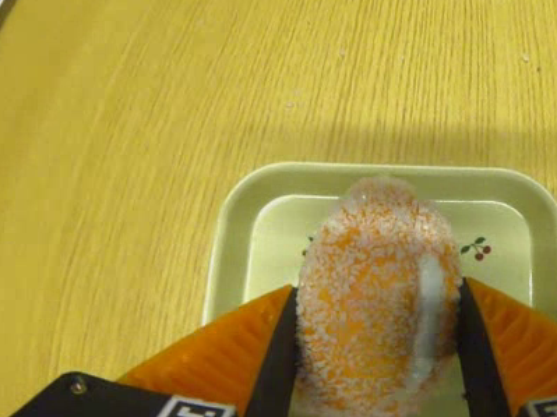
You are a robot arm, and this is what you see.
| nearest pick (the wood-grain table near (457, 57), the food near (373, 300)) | the food |
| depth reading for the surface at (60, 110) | 10.8 in |
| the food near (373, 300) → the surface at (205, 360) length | 2.0 in |
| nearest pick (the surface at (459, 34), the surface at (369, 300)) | the surface at (369, 300) |
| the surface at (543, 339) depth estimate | 4.0 in |
